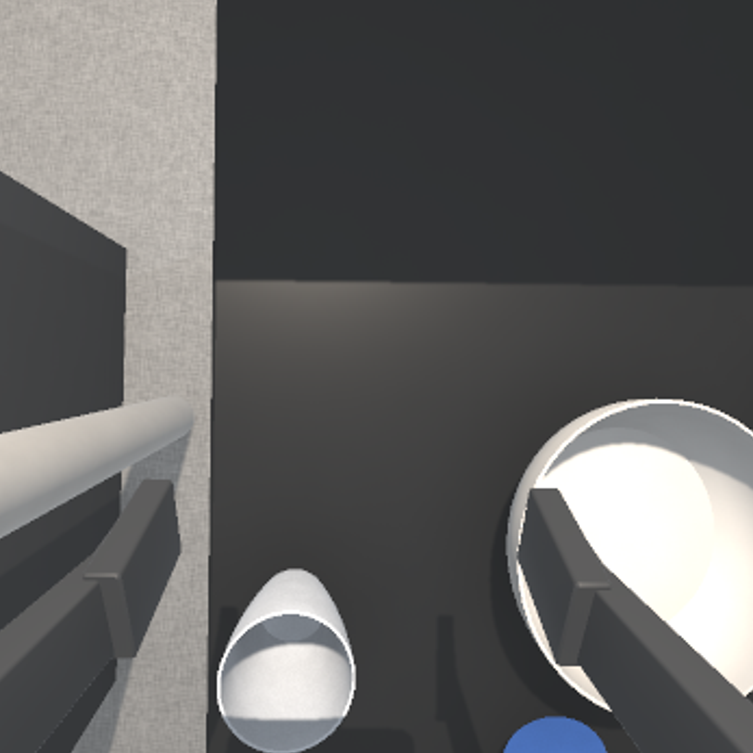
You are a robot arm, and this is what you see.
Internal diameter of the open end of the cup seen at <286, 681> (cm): 4.5
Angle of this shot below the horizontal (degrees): 83
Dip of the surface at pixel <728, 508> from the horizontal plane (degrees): 48
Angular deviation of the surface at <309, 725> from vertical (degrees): 4
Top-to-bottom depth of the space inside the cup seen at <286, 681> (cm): 5.4
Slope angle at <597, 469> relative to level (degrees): 0
